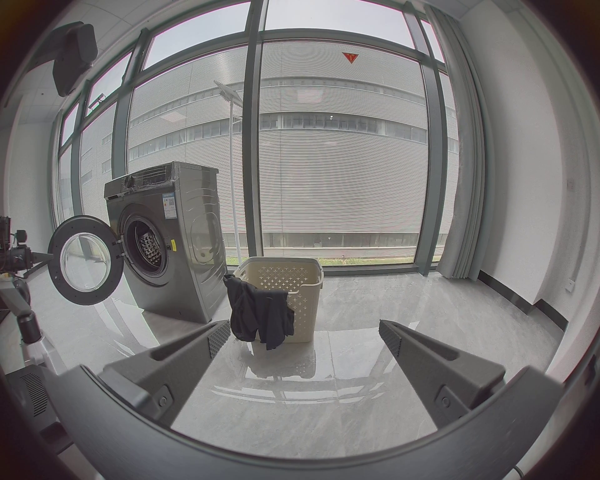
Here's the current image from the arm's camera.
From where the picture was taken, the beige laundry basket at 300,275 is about 846 millimetres away.
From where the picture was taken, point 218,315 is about 852 millimetres away.
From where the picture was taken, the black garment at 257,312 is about 595 millimetres away.
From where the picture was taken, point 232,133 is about 1036 millimetres away.
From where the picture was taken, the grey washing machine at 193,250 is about 689 millimetres away.
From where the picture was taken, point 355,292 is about 1103 millimetres away.
